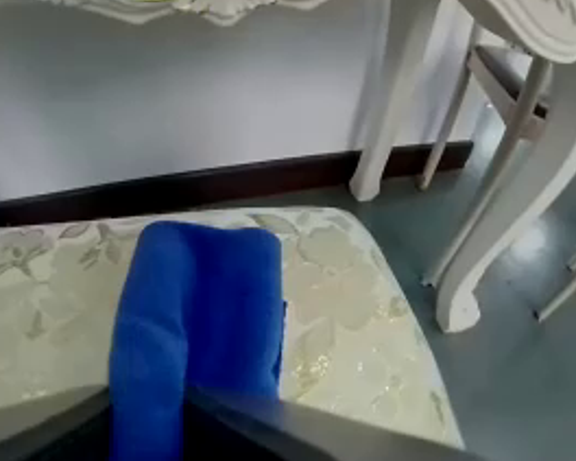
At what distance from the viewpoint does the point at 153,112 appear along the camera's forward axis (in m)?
0.594

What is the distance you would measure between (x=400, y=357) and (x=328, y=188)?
78.0 cm

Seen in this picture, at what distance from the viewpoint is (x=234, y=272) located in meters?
0.118

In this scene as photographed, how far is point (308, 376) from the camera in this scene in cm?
12.6

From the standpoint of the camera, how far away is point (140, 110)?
0.578 metres

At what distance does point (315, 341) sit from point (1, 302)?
14.5 centimetres

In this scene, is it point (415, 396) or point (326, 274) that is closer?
point (415, 396)

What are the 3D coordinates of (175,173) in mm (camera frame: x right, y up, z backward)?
(-249, 131, -718)

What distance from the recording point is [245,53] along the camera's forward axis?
23.37 inches

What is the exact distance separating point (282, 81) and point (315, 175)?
272mm

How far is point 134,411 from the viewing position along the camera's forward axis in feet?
0.269

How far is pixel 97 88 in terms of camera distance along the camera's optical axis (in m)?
0.507

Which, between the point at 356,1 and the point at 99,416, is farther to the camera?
the point at 356,1

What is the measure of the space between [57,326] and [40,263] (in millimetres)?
42

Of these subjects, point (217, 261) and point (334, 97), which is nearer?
point (217, 261)

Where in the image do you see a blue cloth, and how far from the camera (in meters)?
[177,311], 0.103 meters

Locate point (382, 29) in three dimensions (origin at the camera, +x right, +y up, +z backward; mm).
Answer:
(225, 411, -673)

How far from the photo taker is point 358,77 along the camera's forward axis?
73.8 centimetres
